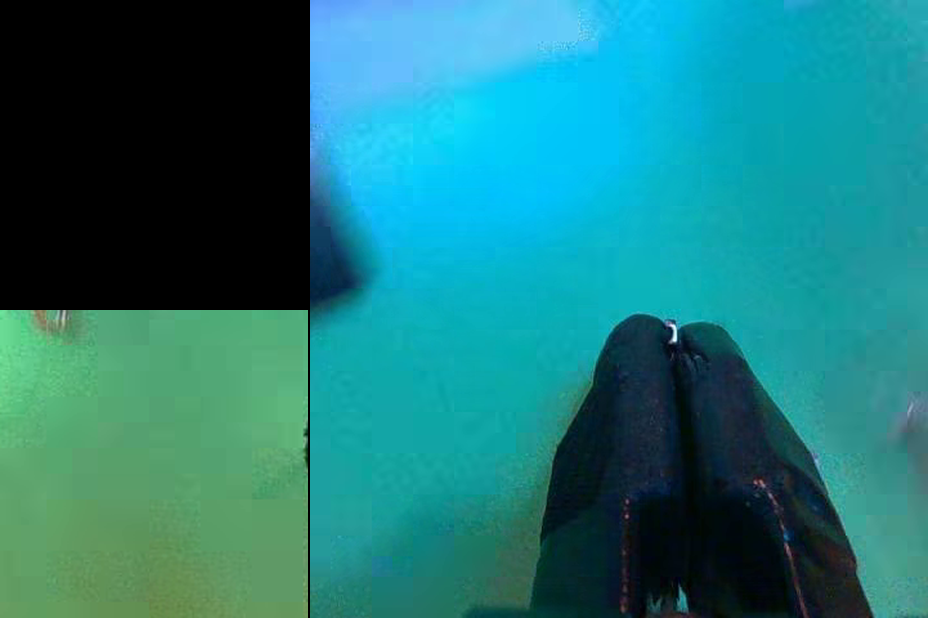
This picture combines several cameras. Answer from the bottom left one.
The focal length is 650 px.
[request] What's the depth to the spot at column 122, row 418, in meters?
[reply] about 0.203 meters
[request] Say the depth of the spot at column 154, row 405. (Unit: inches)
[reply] about 7.7 inches
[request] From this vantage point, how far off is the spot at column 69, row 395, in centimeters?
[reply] about 21.0 centimeters
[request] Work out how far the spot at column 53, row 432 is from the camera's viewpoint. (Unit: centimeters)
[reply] about 21.9 centimeters
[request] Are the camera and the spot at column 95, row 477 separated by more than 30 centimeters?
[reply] no
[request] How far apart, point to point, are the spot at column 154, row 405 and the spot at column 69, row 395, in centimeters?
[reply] about 3.2 centimeters
